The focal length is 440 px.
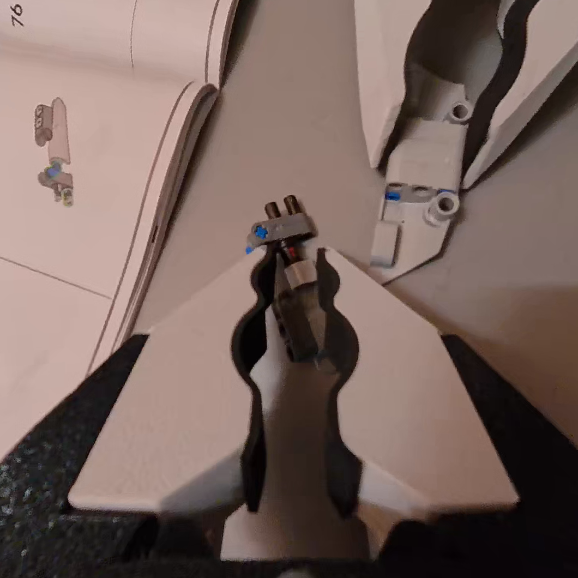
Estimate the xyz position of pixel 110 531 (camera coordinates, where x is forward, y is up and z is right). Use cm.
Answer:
(6.0, -3.3, -2.4)

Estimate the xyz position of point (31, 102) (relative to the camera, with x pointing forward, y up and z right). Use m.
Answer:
(0.180, 0.074, -0.103)

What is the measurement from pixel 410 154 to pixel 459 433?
98mm

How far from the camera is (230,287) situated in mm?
113

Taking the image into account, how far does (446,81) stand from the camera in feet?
0.508

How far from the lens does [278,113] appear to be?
17.3cm

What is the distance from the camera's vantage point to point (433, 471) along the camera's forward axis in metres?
0.067

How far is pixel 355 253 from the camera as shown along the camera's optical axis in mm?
156

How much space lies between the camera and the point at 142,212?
165 mm

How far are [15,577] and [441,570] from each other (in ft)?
0.175

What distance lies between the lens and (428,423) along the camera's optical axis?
75mm

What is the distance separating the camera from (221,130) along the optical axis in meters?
0.177

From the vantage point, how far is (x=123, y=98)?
172 mm

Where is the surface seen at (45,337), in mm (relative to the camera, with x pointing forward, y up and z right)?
(171, -19, -94)
